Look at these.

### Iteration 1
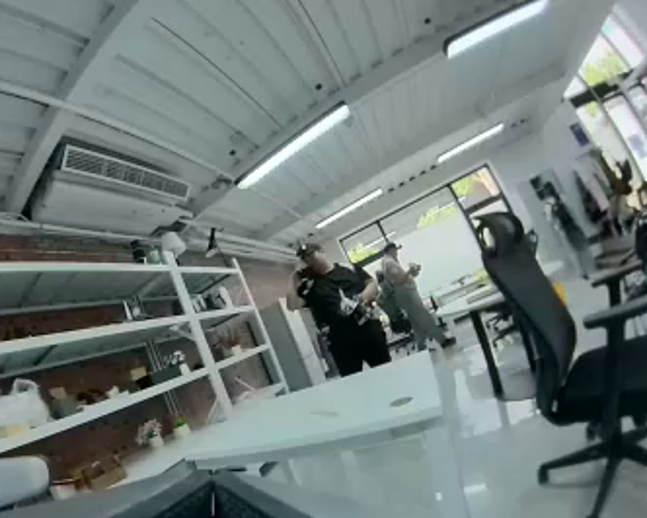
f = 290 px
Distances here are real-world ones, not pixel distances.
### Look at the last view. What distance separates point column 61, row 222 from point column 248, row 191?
2.36 m

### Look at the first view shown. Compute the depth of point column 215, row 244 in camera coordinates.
3.02 m


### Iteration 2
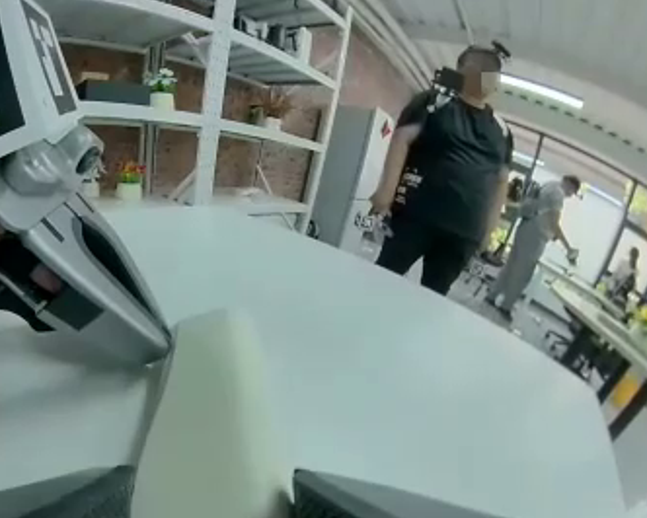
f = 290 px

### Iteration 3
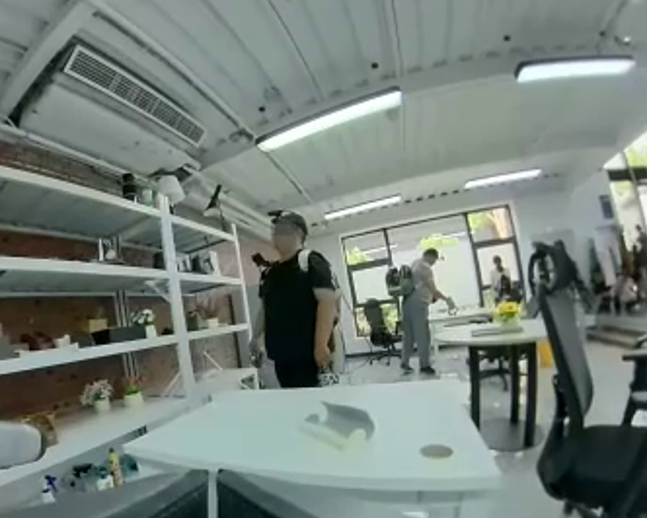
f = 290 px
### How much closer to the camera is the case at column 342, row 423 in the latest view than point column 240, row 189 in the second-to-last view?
1.43 m

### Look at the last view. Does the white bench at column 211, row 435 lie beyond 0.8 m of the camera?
no

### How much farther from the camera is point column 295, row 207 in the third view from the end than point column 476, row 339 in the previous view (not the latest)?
4.63 m

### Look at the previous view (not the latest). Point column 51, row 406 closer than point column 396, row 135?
yes

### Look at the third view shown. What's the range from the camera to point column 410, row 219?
6.07 m

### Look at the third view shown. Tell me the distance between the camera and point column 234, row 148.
2.91 m

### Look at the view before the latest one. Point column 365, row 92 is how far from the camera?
3.71 m

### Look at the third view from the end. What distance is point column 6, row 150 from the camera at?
1.29 m

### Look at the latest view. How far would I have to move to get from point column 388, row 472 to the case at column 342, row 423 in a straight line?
0.23 m

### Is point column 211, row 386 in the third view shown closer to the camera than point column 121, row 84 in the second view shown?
no

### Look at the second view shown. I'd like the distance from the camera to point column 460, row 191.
1.40 m

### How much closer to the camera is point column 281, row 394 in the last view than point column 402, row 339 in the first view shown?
4.47 m

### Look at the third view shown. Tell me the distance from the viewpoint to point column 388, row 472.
0.42 m

